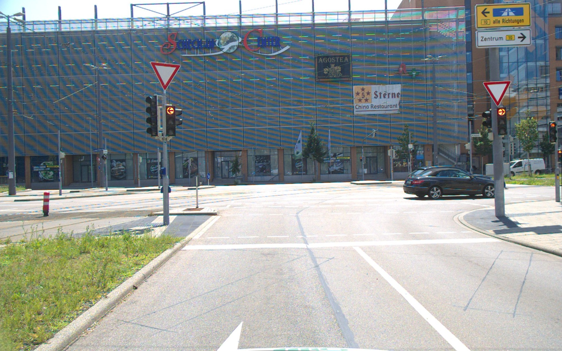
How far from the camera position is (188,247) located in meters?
9.65

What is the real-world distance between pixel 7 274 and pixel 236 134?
63.0 metres

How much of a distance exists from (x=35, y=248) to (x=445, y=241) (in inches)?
329

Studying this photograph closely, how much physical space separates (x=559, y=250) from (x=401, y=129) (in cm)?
6207

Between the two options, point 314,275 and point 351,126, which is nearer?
point 314,275

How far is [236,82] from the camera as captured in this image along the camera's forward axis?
69026mm

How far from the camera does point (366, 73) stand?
242 ft

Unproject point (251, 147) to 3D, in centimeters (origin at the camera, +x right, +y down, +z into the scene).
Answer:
(-497, -352, 6901)

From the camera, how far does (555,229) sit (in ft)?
36.4

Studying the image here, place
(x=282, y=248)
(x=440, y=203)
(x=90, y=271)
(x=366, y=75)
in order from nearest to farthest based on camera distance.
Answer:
(x=90, y=271) → (x=282, y=248) → (x=440, y=203) → (x=366, y=75)

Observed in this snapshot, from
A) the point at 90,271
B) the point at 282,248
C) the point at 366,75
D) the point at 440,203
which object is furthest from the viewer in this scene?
the point at 366,75

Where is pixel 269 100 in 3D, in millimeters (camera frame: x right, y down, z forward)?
(-2313, -10089, 69080)

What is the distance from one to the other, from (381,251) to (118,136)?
6629 centimetres

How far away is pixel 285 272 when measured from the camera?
7.18m

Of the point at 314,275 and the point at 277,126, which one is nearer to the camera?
the point at 314,275

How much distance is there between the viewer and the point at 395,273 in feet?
23.4

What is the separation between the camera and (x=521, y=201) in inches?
792

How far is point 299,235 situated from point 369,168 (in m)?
61.5

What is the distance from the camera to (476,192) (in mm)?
22644

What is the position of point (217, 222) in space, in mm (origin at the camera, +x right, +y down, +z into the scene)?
(-1999, 1399, 13969)

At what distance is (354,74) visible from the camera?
7388cm

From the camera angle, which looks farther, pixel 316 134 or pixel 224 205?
pixel 316 134

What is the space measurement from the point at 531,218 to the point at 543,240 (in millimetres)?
4046
